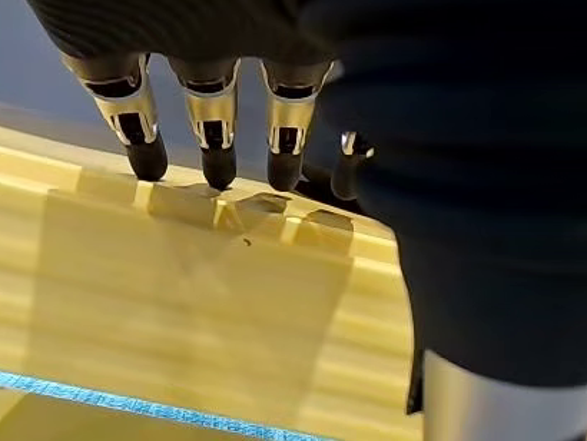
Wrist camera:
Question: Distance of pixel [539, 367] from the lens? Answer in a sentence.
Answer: In this image, the depth of pixel [539, 367] is roughly 6.0 centimetres.

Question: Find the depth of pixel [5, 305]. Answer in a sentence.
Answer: Pixel [5, 305] appears at a camera distance of 12.6 centimetres.

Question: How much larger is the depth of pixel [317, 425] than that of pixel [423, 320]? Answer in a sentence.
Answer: With pixel [423, 320] set to zero depth, pixel [317, 425] sits at 7.1 centimetres.

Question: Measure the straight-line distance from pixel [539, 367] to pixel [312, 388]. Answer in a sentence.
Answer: The vector from pixel [539, 367] to pixel [312, 388] has a length of 8.7 centimetres.

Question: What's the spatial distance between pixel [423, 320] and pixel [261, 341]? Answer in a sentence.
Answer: From pixel [423, 320] to pixel [261, 341] it is 7.6 centimetres.

